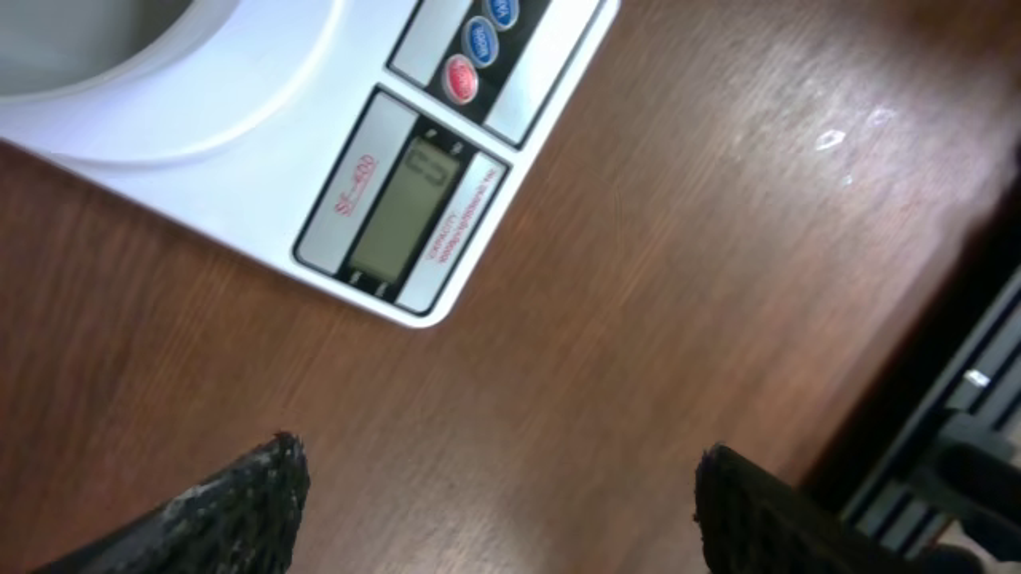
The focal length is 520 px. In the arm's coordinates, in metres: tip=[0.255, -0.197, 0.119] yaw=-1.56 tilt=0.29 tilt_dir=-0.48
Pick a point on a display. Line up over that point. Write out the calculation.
Display: at (420, 184)
Where the gripper would land: (467, 306)
Error right in the image: about -0.017 m
Error up in the image: about 0.050 m
Image right, in the arm's axes = (cos(yaw), sin(yaw)) = (cos(-1.56), sin(-1.56)) = (0.011, -1.000)
Image up, in the arm's axes = (-sin(yaw), cos(yaw)) = (1.000, 0.011)
Move = error right * image right + error up * image up = -0.017 * (0.011, -1.000) + 0.050 * (1.000, 0.011) = (0.050, 0.018) m
New position = tip + move = (0.255, -0.197) + (0.050, 0.018) = (0.305, -0.179) m
Length of the move = sqrt(0.050^2 + 0.018^2) = 0.053 m
Lined up already (within 0.02 m)? 0.053 >= 0.02, so no
